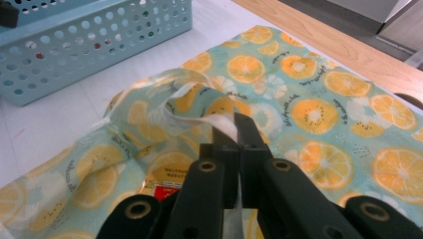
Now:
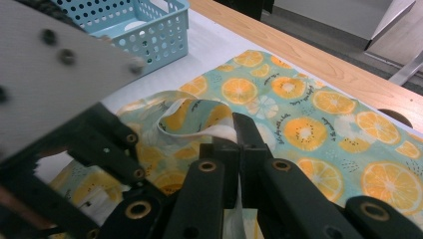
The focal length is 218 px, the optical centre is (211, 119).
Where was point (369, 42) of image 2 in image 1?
[382, 25]
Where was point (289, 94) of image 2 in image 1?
[299, 73]
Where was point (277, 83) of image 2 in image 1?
[287, 61]
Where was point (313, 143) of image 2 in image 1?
[323, 126]
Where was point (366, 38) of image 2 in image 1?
[380, 21]
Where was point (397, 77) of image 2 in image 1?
[409, 62]
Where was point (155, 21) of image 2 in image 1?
out of view
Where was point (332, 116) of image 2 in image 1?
[345, 98]
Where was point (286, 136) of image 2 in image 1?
[294, 118]
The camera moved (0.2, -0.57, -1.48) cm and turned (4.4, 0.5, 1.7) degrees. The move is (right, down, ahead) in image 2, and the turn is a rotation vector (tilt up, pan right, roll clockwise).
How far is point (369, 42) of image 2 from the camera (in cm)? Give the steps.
Same point in image 1: (382, 25)
Lens distortion: small
Without the rotation = (382, 25) rotated by (-4.4, -0.5, -1.7) degrees = (371, 40)
Parallax in x = 371 - 369 = 2 px, too small to triangulate
Estimated depth ≈ 138.2 cm
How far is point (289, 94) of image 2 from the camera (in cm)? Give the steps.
Same point in image 1: (299, 73)
Lens distortion: small
Without the rotation = (299, 73) rotated by (-4.4, -0.5, -1.7) degrees = (294, 88)
Parallax in y = 88 - 94 = -6 px, too small to triangulate
Estimated depth ≈ 30.1 cm
